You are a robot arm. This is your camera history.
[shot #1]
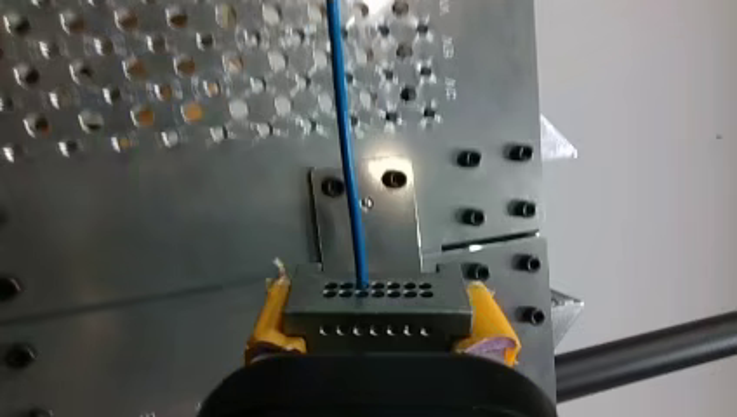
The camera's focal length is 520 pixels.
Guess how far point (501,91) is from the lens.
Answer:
About 0.267 meters.
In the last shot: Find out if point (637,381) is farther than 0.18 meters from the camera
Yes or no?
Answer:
Yes.
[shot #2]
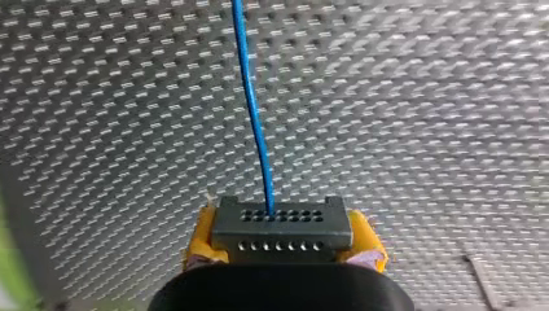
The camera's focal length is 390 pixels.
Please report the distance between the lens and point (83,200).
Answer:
About 0.432 meters.
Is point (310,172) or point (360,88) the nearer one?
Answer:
Point (360,88).
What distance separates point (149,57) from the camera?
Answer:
About 0.337 meters.
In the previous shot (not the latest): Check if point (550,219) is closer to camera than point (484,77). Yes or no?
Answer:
No.
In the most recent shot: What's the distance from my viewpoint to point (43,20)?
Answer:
About 0.319 meters.
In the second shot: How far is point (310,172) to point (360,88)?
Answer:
About 0.103 meters.
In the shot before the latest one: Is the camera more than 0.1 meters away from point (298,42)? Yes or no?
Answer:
Yes.
